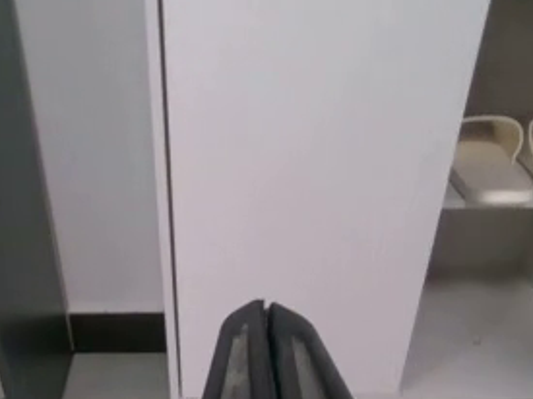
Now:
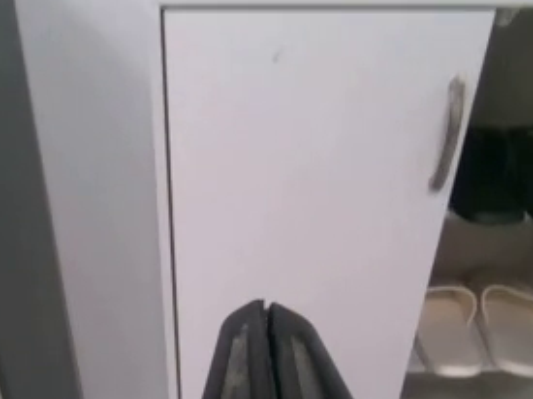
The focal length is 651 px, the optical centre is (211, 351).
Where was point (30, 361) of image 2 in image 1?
out of view
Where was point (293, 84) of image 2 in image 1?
out of view
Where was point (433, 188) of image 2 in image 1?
out of view
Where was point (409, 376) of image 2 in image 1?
[436, 262]
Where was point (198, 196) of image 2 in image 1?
out of view
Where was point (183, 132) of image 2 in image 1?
out of view
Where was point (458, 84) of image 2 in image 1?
out of view
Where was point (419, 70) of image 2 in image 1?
out of view
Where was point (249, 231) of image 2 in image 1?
out of view
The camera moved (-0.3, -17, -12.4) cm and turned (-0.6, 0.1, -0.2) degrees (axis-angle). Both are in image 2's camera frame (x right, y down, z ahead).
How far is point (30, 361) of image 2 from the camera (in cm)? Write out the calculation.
Same point in image 1: out of view, so can't triangulate
Depth ~ 75.9 cm
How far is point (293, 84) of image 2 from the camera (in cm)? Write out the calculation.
Same point in image 1: out of view, so can't triangulate
Depth ~ 48.2 cm
